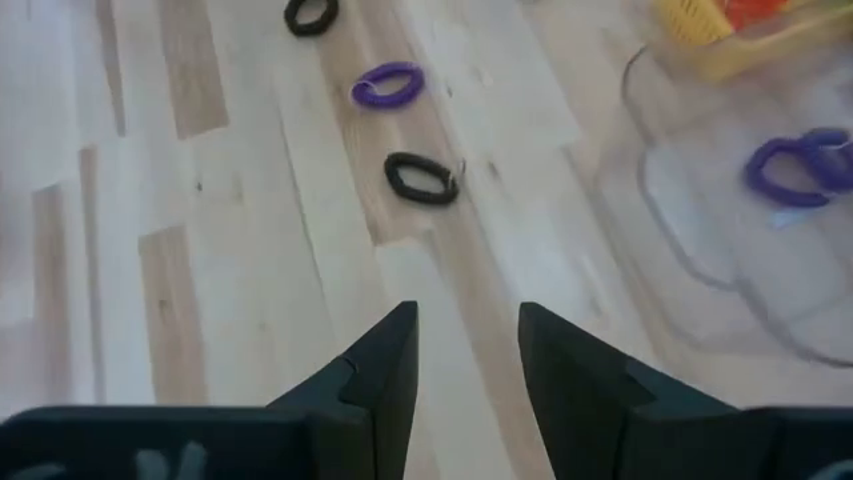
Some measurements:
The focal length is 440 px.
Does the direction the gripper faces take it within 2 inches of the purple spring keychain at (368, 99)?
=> no
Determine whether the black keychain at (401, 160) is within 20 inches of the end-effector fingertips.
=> yes
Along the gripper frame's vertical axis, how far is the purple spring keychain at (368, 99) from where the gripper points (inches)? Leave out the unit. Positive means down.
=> -1.7
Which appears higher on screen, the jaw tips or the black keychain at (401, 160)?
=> the black keychain at (401, 160)
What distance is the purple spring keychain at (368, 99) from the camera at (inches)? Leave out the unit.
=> 13.5
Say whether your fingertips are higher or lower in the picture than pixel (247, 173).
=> lower
